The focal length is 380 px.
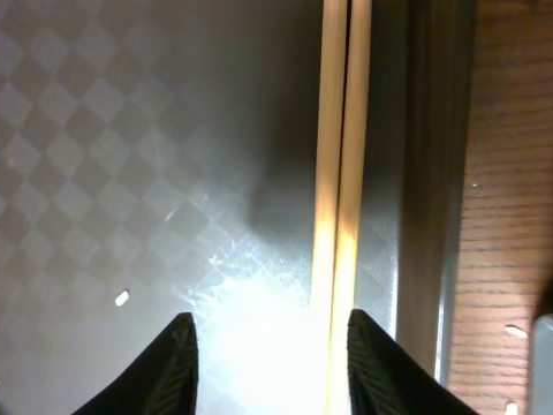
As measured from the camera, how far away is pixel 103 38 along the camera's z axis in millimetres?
125

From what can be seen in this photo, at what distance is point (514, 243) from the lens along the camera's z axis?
12.7cm

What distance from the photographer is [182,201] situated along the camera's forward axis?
135 millimetres

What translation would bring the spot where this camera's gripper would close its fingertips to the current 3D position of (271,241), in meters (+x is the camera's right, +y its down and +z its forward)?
(-0.002, -0.022, 0.040)

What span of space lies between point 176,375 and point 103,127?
0.304 feet

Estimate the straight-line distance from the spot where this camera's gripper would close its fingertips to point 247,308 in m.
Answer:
0.048

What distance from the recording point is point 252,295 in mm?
140

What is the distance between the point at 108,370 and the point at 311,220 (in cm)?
10.7

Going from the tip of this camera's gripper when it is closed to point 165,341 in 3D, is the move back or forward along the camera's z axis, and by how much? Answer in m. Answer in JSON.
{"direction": "back", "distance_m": 0.019}

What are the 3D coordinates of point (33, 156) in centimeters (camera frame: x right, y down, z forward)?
(-9.0, -1.9, 13.7)

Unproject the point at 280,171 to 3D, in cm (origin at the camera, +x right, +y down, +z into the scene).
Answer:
(0.1, -1.2, 12.9)

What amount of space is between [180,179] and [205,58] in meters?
0.042

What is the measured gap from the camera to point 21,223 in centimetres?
14.4

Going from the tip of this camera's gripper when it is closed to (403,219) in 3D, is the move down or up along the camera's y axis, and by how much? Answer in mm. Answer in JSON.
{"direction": "up", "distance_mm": 30}

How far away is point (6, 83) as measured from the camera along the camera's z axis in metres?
0.132

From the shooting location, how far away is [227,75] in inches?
4.86

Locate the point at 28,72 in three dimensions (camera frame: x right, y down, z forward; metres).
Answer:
(-0.088, -0.048, 0.131)

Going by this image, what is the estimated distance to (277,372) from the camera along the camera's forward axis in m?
0.147

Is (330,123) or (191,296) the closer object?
(330,123)

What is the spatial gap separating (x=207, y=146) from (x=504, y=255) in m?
0.109

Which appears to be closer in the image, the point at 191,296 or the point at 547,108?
the point at 547,108

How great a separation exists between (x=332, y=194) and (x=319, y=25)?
53 millimetres

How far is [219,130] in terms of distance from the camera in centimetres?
12.8

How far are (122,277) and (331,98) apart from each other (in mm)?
102

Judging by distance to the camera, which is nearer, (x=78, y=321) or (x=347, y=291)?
(x=347, y=291)
